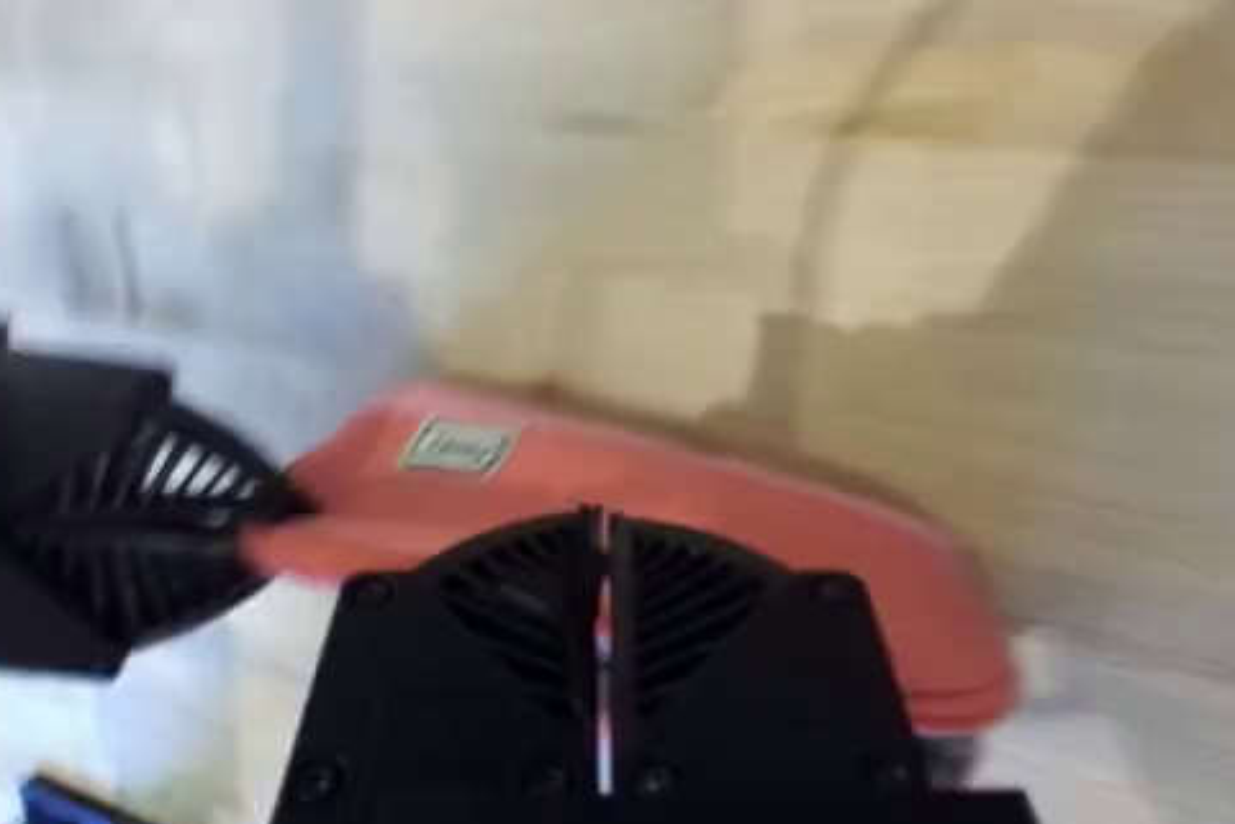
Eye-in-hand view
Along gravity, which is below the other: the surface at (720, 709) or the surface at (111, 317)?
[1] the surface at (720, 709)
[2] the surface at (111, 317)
2
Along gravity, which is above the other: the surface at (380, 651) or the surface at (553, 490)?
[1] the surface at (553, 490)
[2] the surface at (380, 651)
2
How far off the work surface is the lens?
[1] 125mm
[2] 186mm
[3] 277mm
3
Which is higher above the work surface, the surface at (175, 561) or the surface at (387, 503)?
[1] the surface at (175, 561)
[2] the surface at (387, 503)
1
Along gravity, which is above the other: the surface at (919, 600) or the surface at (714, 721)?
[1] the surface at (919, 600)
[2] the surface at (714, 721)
2
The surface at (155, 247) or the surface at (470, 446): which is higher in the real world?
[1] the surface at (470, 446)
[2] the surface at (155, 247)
1
